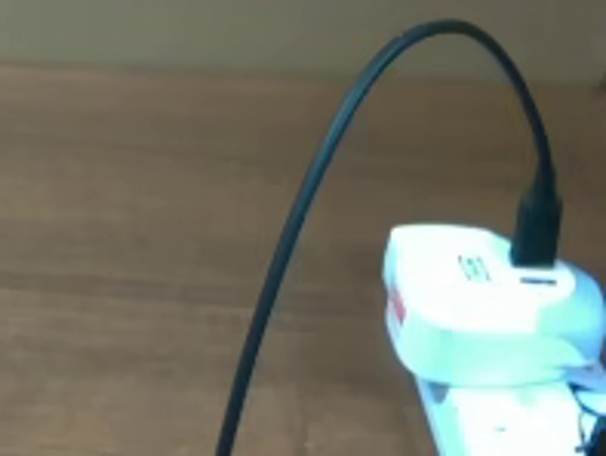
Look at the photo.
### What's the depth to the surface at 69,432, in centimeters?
About 35.6cm.

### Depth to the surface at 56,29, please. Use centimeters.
Somewhere near 61.3cm.

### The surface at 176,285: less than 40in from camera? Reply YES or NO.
YES

